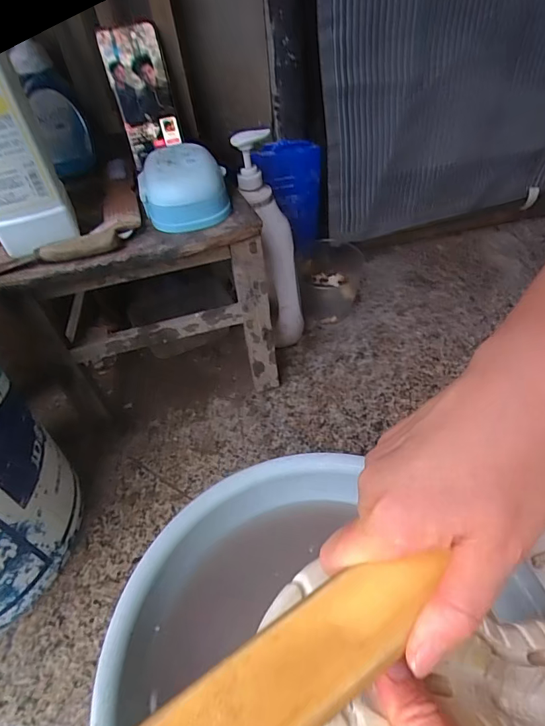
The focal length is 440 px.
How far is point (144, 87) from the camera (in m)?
0.558
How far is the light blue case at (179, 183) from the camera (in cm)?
49.7
